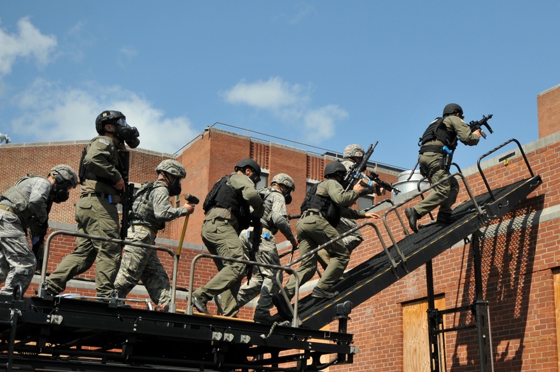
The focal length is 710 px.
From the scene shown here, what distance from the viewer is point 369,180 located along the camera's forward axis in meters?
11.3

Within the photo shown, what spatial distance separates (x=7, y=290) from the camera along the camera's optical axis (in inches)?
292

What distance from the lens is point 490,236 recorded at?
1325 centimetres

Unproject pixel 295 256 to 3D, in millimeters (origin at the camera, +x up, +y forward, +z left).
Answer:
(-1698, 17084, -377)

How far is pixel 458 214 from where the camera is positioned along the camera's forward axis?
1190cm

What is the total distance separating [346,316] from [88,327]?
3.02 m

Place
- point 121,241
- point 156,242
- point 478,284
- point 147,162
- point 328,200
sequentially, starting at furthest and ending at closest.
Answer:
point 147,162, point 156,242, point 478,284, point 328,200, point 121,241

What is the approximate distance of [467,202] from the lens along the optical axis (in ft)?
42.0

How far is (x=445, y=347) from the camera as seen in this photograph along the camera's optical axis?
1278cm

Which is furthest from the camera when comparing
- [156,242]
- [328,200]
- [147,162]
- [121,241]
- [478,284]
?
[147,162]

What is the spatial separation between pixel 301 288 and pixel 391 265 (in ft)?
25.6

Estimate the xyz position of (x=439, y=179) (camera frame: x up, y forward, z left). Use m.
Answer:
(0.11, 11.71, -2.65)

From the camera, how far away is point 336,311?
317 inches

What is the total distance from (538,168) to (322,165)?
3147cm

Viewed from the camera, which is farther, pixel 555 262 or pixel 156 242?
pixel 156 242

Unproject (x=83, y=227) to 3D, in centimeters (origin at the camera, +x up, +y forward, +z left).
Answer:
(-48, 824, 228)

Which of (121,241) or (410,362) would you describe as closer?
(121,241)

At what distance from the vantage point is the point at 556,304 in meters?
11.8

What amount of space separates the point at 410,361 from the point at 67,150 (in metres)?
33.1

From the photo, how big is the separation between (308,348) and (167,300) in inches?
91.6

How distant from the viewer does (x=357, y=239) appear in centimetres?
1176

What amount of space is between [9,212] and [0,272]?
668 millimetres

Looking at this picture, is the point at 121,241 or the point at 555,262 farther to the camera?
the point at 555,262
